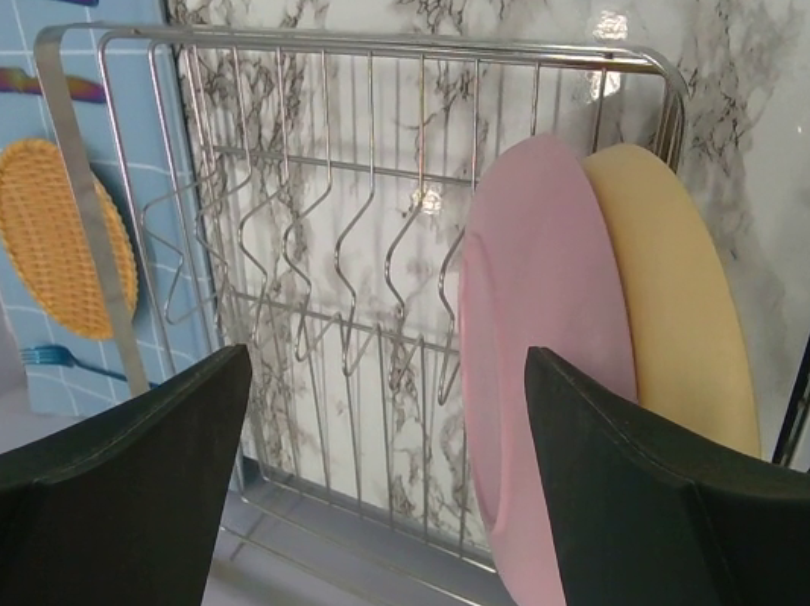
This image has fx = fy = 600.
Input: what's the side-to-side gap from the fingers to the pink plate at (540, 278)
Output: I'd say 45 millimeters right.
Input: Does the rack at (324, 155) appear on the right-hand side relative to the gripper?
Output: no
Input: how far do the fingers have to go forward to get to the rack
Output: Close to 222 millimeters.
